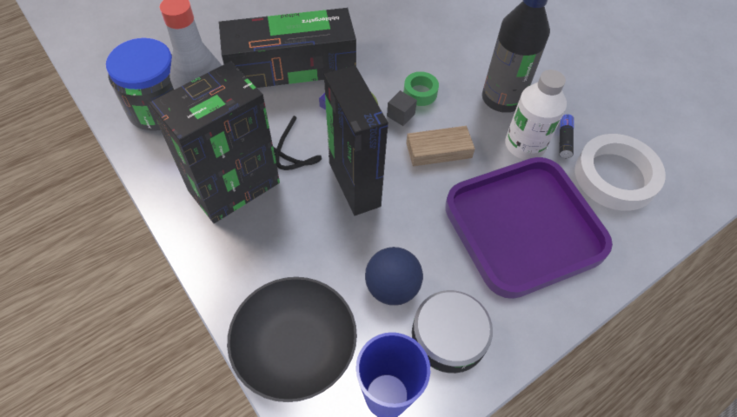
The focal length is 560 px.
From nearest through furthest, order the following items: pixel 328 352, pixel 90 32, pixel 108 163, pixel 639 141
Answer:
pixel 328 352 < pixel 639 141 < pixel 90 32 < pixel 108 163

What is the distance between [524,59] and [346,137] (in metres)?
0.275

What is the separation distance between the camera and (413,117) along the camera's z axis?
79.8 centimetres

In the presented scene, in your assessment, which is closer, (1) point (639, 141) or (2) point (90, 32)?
(1) point (639, 141)

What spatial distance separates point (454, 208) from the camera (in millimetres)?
697

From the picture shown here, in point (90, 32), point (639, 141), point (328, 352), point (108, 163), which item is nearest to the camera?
point (328, 352)

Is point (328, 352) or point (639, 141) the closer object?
point (328, 352)

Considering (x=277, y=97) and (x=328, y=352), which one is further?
(x=277, y=97)

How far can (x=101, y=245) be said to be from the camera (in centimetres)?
151.2

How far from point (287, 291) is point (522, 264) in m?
0.282

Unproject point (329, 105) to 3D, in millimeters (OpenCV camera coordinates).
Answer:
(-44, -117, 635)

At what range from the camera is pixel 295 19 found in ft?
2.615

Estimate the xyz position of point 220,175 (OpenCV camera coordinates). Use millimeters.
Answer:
(-169, -37, 640)

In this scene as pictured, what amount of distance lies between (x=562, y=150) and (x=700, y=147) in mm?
205

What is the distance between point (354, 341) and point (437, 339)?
0.088m

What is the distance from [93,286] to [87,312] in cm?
7.1

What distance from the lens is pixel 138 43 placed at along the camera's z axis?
728 mm

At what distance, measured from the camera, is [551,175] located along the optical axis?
2.449 feet

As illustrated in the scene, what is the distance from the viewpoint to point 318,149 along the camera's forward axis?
30.06 inches

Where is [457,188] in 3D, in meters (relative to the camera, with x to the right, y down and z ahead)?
(0.113, -0.025, 0.713)

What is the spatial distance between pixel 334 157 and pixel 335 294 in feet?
0.599

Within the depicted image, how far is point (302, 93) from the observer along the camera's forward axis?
817 millimetres

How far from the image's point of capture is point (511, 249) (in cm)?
68.6
